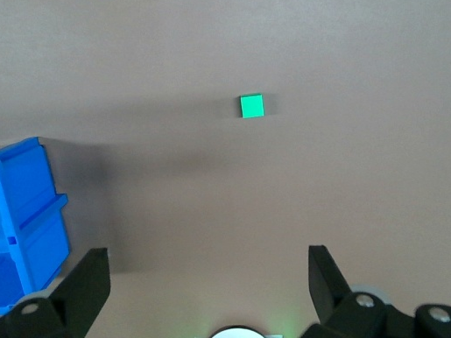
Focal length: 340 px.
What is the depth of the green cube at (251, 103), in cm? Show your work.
Actual size ≈ 3.7 cm
Edges: (251, 93), (253, 116)
Size in the image = √((253 - 251)² + (116 - 93)²) = 23 px
Distance from the camera = focal length · actual size / size in the image = 340 · 3.7 / 23 = 54.7 cm
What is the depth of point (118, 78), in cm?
58.5
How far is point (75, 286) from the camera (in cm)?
11.8
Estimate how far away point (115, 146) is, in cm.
61.6
